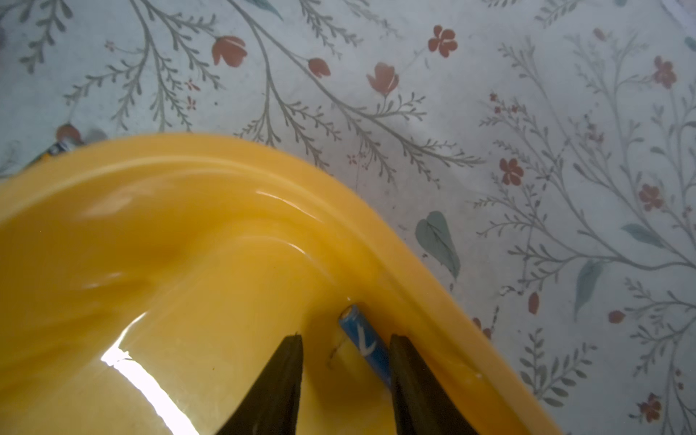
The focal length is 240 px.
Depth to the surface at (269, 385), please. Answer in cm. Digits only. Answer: 6.9
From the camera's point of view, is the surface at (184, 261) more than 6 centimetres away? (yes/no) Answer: Yes.
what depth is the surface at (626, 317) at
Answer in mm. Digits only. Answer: 135
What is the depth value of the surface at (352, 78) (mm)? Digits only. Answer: 126
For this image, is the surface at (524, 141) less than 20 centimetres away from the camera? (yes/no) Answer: Yes.
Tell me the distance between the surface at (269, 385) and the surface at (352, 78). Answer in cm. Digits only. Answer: 12.7
